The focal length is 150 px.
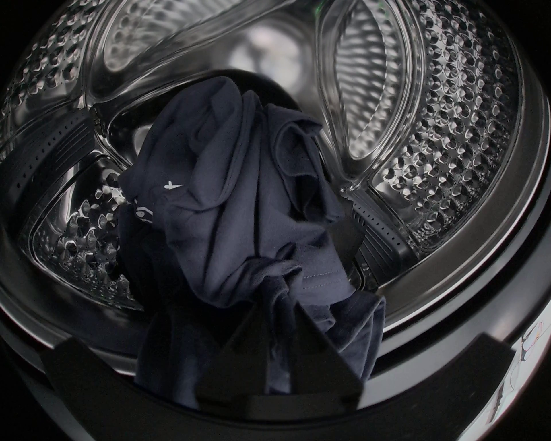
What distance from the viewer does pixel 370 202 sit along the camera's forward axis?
0.721 ft

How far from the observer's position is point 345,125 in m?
0.18

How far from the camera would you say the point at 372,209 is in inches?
7.73

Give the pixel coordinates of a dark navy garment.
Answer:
(241, 201)

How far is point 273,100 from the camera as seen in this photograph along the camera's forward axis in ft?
0.45
